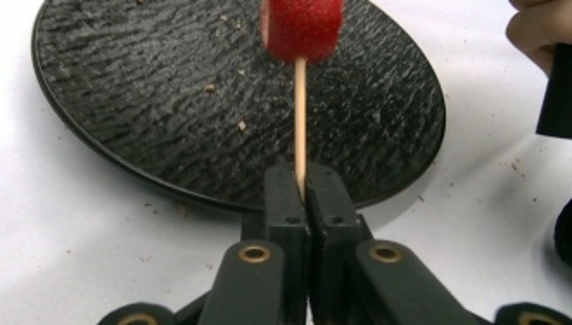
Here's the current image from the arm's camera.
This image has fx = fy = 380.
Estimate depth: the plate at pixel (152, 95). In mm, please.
167 millimetres.
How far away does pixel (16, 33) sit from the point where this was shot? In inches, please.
7.3 inches.
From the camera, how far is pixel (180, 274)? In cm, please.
13.3 centimetres.
